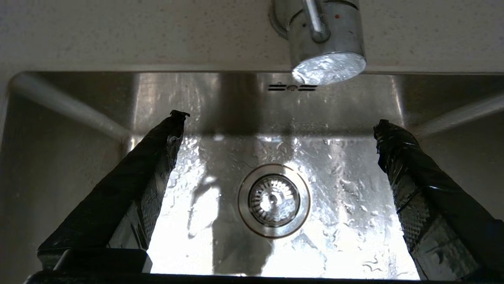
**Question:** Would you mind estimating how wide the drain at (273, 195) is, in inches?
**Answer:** approx. 4.4in

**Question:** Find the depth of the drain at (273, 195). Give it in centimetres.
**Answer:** approx. 41.2cm

